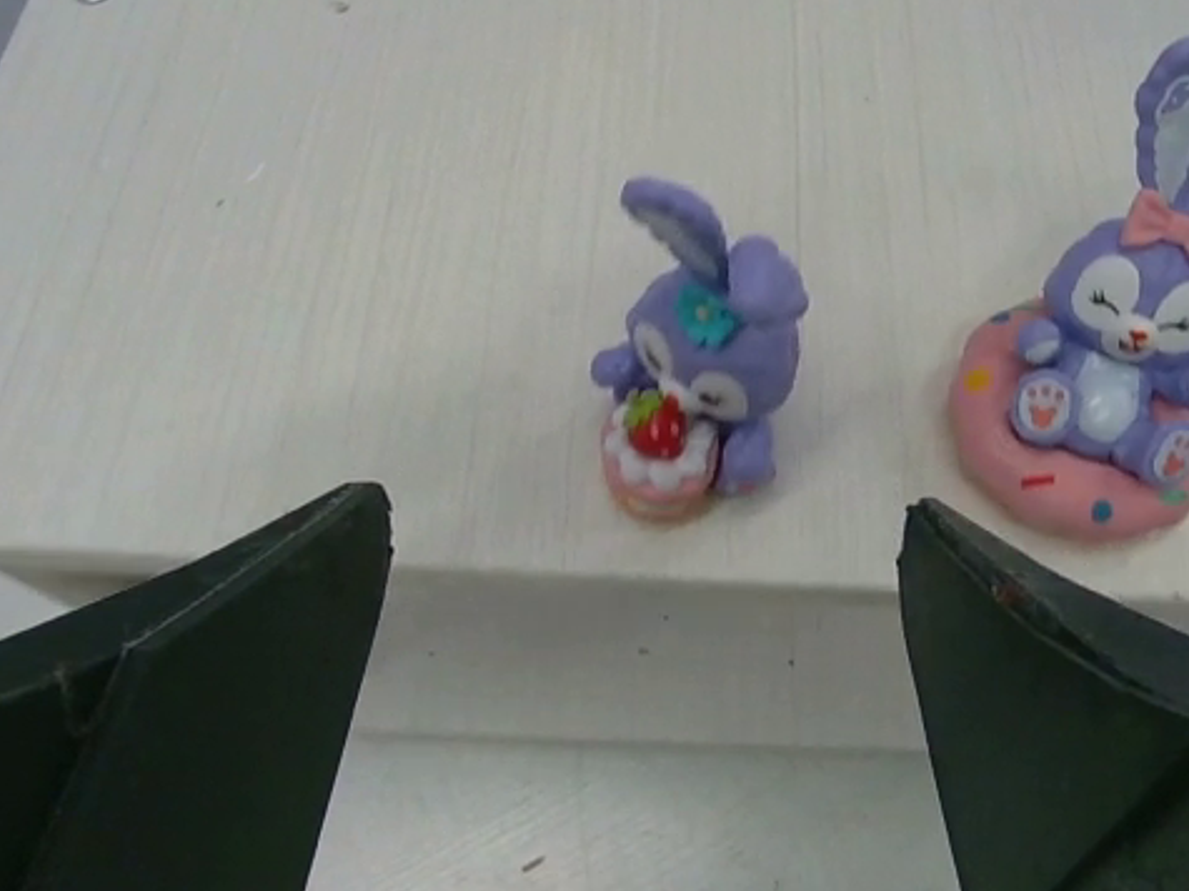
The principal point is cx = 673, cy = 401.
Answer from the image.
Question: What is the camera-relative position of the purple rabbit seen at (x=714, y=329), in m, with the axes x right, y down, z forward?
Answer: 0.008, -0.014, 0.186

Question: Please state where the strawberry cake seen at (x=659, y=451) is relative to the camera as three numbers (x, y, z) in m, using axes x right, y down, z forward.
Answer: -0.003, 0.011, 0.209

